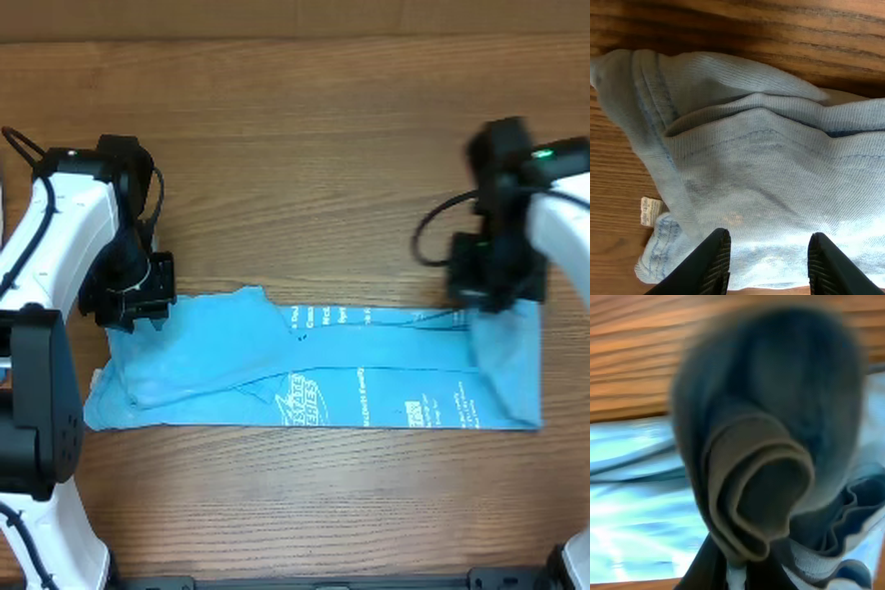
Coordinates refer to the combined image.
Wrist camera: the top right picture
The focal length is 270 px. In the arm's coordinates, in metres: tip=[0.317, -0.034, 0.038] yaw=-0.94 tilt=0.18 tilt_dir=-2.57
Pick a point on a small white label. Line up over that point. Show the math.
Small white label: pixel (651, 209)
Going straight down, the gripper lands at: (770, 171)
Gap right in the image ~ -0.071 m
Gap up in the image ~ -0.039 m
Image right, in the arm's axes = (cos(yaw), sin(yaw)) = (cos(-0.94), sin(-0.94)) = (0.590, -0.808)
Image up, in the arm's axes = (-sin(yaw), cos(yaw)) = (0.808, 0.590)
Move = gap right * image right + gap up * image up = -0.071 * (0.590, -0.808) + (-0.039) * (0.808, 0.590) = (-0.073, 0.034) m
Goal = tip + move = (0.317, -0.034) + (-0.073, 0.034) = (0.244, 0.000) m
Length of the move = sqrt((-0.073)**2 + 0.034**2) = 0.081 m
Lined up already (within 0.02 m)? 0.081 >= 0.02, so no
